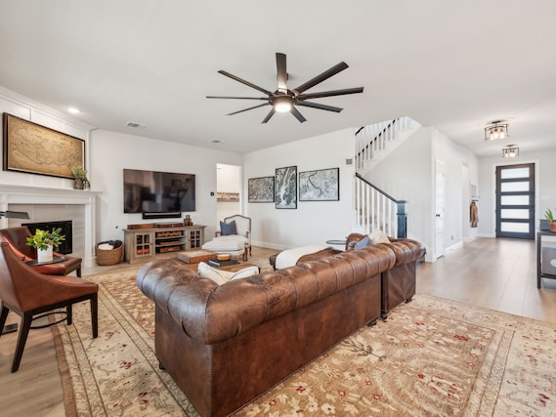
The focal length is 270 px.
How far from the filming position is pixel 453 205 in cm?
661

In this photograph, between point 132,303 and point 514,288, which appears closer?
point 132,303

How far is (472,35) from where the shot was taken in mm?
2413

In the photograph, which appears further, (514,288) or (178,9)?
(514,288)

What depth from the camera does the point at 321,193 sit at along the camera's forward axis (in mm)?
5959

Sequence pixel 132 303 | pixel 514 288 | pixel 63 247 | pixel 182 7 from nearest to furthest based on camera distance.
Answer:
1. pixel 182 7
2. pixel 132 303
3. pixel 514 288
4. pixel 63 247

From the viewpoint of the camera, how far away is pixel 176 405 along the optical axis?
4.95 feet

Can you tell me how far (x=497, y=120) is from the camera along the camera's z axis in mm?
5018

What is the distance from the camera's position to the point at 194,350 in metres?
1.39

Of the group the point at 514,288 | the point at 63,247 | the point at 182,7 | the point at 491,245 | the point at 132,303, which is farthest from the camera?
the point at 491,245

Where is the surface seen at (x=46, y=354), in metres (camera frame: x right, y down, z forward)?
(-1.80, 1.13, 2.00)

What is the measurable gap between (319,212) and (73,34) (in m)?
4.91

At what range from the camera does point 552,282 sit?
12.9 ft

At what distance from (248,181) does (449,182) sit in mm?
4885

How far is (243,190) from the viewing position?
7692 mm

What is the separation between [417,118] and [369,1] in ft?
10.9

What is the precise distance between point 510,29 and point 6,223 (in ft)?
19.7

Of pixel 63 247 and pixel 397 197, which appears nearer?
pixel 63 247

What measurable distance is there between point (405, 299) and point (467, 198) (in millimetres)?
6544

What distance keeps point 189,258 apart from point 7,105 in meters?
3.17

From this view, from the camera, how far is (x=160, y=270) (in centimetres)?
169

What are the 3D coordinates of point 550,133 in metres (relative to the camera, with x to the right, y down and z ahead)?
(5.81, -1.61, 6.03)

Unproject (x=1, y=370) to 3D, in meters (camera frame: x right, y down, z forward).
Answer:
(-1.93, 1.13, 1.79)
